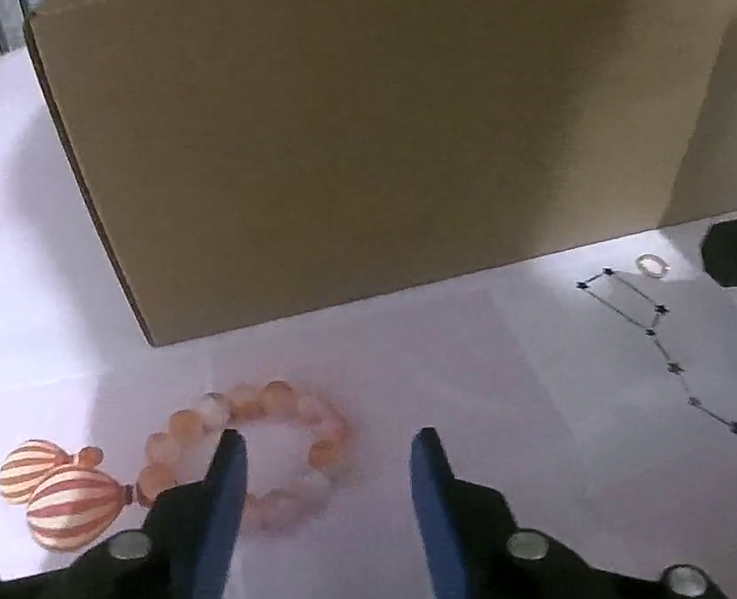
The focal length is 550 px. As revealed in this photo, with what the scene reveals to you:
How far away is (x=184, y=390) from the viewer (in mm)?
149

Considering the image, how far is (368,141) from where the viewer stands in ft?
0.423

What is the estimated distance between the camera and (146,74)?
0.100m

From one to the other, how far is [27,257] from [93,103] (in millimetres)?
126

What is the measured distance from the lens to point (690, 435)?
0.136 meters

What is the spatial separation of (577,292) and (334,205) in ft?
0.291

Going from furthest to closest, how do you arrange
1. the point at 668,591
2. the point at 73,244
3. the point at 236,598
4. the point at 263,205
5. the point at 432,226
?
the point at 73,244 > the point at 432,226 > the point at 263,205 > the point at 236,598 > the point at 668,591

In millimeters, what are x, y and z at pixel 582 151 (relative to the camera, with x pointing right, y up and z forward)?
(65, 45, 152)

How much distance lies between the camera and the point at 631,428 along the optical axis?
13.9cm

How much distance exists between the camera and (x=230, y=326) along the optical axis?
0.163m

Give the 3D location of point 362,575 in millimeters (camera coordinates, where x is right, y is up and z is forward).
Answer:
(-1, -64, 115)

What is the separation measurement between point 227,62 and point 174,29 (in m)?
0.014

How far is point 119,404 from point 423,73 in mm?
123

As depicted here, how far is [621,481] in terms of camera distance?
12.8 centimetres

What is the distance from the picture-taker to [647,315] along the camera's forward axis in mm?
168

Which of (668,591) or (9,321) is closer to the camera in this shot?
(668,591)

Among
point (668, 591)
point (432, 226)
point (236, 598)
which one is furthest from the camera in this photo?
point (432, 226)

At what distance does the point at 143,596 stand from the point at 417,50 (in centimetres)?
11.8

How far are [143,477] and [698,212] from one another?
227 millimetres

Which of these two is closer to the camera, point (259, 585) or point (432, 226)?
point (259, 585)

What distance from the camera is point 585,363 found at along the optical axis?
15.5 centimetres

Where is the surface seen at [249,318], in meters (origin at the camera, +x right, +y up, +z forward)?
(-0.036, -0.006, 0.163)

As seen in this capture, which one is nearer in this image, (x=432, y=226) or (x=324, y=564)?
(x=324, y=564)
